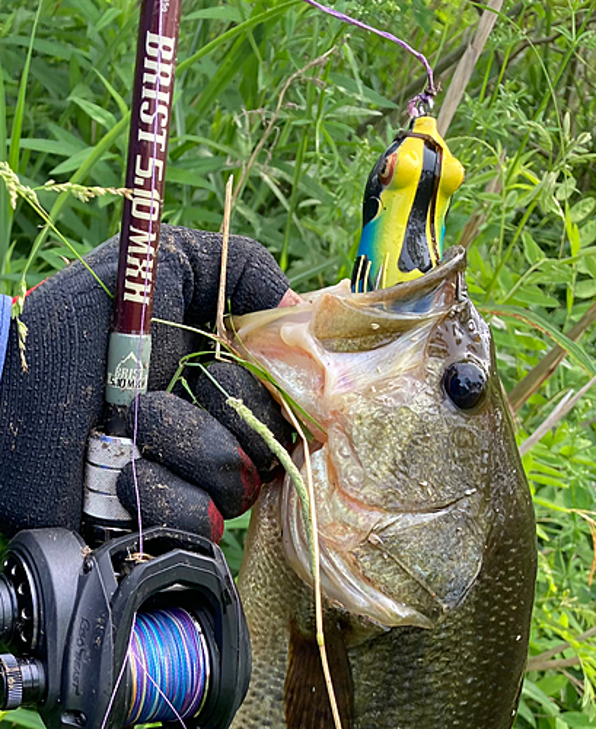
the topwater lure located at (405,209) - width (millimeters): 23
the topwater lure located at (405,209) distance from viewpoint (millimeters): 394
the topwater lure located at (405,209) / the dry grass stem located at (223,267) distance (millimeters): 52
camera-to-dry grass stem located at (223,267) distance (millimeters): 394
